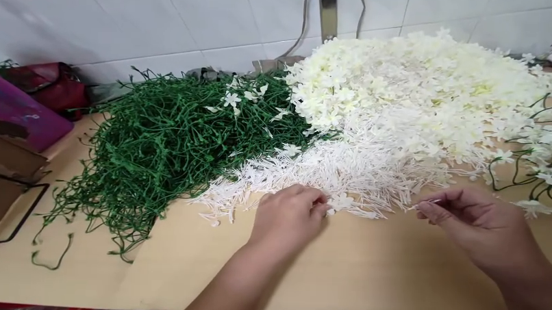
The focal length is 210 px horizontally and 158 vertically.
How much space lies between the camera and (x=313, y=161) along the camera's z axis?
33.2 cm

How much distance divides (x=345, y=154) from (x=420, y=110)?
17.0 centimetres

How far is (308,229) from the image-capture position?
220 millimetres

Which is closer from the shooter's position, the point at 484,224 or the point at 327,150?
the point at 484,224

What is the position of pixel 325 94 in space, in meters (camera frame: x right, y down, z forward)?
(0.083, -0.129, 0.362)

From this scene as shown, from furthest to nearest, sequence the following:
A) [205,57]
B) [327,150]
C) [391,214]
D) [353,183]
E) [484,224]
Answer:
[205,57]
[327,150]
[353,183]
[391,214]
[484,224]

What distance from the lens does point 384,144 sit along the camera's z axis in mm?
295

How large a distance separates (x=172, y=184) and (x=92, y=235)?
0.178 metres

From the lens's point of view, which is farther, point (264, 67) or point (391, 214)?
point (264, 67)

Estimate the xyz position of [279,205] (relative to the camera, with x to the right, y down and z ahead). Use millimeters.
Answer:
(5, 74, 230)

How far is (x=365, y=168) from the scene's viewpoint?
0.964ft

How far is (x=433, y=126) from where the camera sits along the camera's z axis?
31.7 cm

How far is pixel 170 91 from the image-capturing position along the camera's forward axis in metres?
0.408

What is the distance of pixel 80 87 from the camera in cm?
66.7

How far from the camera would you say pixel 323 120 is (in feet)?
1.183

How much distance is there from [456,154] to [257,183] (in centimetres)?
31.0

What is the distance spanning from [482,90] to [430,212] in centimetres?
35.8

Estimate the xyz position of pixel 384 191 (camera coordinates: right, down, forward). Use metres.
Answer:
(0.150, 0.067, 0.273)

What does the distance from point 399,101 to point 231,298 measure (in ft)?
1.362

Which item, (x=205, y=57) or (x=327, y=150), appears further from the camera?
(x=205, y=57)

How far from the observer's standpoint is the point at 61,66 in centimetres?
64.6

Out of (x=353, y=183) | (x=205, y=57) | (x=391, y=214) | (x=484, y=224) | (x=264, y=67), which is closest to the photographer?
(x=484, y=224)

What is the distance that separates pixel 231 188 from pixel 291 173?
10.0 centimetres
